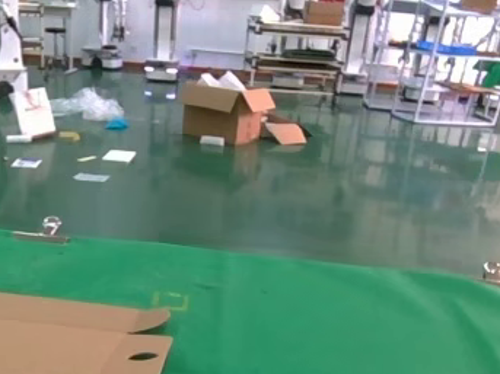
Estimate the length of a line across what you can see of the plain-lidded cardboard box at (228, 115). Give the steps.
Actual size ≈ 53.1 cm
Endpoints: (184, 111), (261, 118)
Size in pixels = √((261 - 184)² + (118 - 111)²) = 77 px
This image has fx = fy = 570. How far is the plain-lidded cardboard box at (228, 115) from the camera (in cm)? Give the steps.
Distance from the camera = focal length · actual size / size in pixels = 570 · 53.1 / 77 = 393.1 cm
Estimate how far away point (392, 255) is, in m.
2.496
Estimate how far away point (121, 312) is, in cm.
58.9
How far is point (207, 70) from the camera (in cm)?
531.6
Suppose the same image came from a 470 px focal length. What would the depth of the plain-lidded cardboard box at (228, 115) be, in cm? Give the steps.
Distance from the camera = focal length · actual size / size in pixels = 470 · 53.1 / 77 = 324.1 cm
